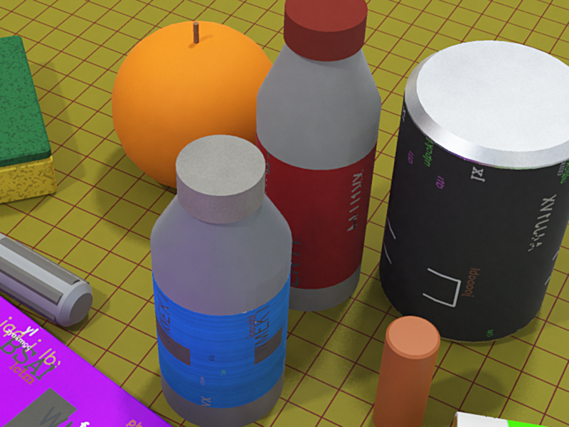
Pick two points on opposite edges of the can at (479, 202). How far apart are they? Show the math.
True size ≈ 12.6 cm
Edge pixels: (459, 342), (503, 41)
Apparent size = sqrt((503 - 459)^2 + (342 - 41)^2) = 304 px
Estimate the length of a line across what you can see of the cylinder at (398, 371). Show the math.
True size ≈ 2.0 cm
Edge pixels: (380, 369), (432, 377)
Apparent size = sqrt((432 - 380)^2 + (377 - 369)^2) = 53 px
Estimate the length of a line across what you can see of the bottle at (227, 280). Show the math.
True size ≈ 4.9 cm
Edge pixels: (153, 280), (289, 280)
Apparent size = 289 - 153 = 136 px
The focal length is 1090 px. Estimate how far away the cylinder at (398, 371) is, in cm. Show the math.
Distance = focal length * true size / apparent size = 1090 * 2.0 / 53 = 41.1 cm
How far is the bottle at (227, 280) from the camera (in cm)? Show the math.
Distance = focal length * true size / apparent size = 1090 * 4.9 / 136 = 39.3 cm
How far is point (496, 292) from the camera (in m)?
0.439
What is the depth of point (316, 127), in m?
0.403
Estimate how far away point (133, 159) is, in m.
0.502
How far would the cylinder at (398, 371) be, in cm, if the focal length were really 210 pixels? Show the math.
Distance = focal length * true size / apparent size = 210 * 2.0 / 53 = 7.9 cm
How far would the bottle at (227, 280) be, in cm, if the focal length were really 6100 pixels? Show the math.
Distance = focal length * true size / apparent size = 6100 * 4.9 / 136 = 219.8 cm
